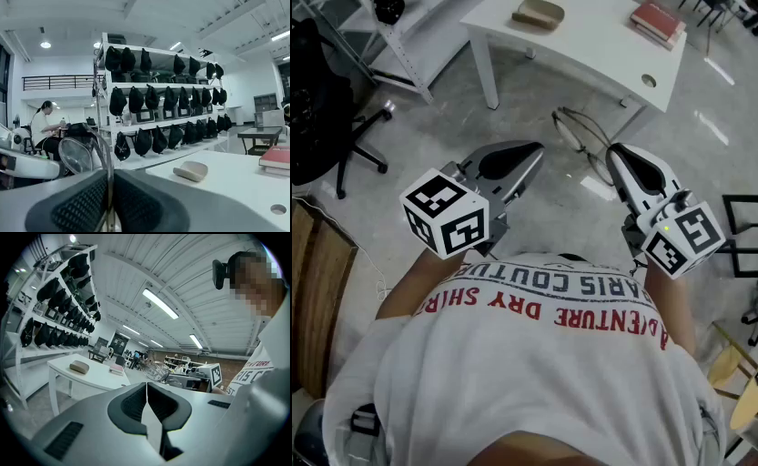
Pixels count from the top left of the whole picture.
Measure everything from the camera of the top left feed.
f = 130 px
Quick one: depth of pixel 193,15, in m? 2.174 metres.
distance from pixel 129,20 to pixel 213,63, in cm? 156.5 centimetres.
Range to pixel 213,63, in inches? 77.4 inches.
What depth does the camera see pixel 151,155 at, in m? 1.428 metres.
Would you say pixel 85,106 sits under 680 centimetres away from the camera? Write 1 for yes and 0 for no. 1
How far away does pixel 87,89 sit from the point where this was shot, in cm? 548.3 centimetres.
